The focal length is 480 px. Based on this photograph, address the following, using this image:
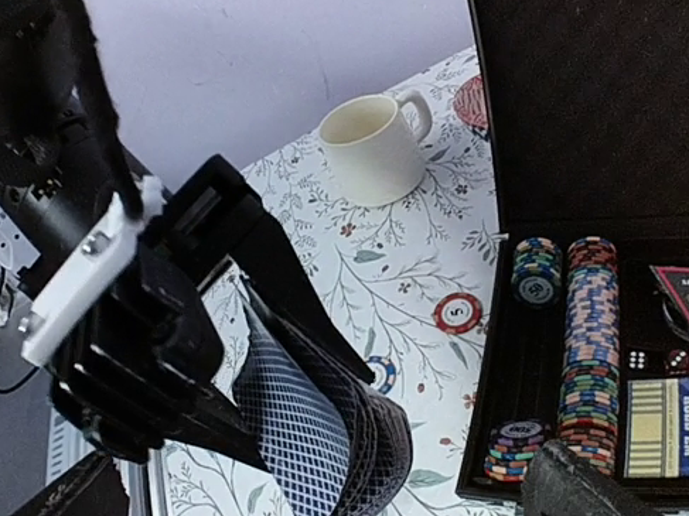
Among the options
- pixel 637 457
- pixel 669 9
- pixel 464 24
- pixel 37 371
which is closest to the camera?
pixel 637 457

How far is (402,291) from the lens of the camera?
0.428 meters

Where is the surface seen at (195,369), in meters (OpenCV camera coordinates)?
(-0.027, 0.021, 0.084)

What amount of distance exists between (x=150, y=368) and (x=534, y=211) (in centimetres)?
34.9

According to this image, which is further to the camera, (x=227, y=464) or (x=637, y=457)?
(x=227, y=464)

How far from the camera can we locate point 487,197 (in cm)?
46.2

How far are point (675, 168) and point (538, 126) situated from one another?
0.118m

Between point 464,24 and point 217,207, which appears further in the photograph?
point 464,24

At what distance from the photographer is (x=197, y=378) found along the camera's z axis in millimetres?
83

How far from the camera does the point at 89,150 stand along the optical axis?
158 mm

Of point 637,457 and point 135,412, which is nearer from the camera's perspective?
point 135,412

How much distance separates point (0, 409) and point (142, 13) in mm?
593

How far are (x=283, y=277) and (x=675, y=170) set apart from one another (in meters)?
0.324

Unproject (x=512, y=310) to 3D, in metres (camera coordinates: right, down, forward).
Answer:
(0.128, 0.040, 0.352)

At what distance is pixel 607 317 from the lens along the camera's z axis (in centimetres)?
28.8

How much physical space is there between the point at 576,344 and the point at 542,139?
0.162 meters

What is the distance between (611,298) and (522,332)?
0.074m

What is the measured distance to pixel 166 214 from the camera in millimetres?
153

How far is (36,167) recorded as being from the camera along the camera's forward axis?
0.485 ft

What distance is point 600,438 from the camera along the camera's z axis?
241 millimetres

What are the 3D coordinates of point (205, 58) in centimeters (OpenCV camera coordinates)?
(-19.6, -28.4, 62.8)

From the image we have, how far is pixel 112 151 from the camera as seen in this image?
3.69 inches

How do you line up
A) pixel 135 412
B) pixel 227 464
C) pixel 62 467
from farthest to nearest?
pixel 62 467 → pixel 227 464 → pixel 135 412
